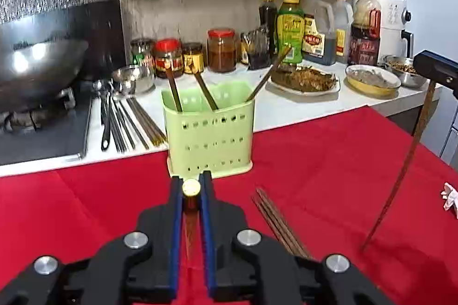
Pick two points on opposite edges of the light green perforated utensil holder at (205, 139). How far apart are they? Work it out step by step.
Physical size ≈ 13.2 cm
Opposite edges: (167, 134), (253, 127)
Apparent size = sqrt((253 - 167)^2 + (134 - 127)^2) = 86 px
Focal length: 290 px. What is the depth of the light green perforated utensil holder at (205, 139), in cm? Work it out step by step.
Distance from the camera = focal length * physical size / apparent size = 290 * 13.2 / 86 = 44.5 cm
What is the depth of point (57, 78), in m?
0.569
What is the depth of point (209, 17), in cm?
88.8
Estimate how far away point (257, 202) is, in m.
0.409
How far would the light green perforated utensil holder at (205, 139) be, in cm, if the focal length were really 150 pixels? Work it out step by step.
Distance from the camera = focal length * physical size / apparent size = 150 * 13.2 / 86 = 23.0 cm
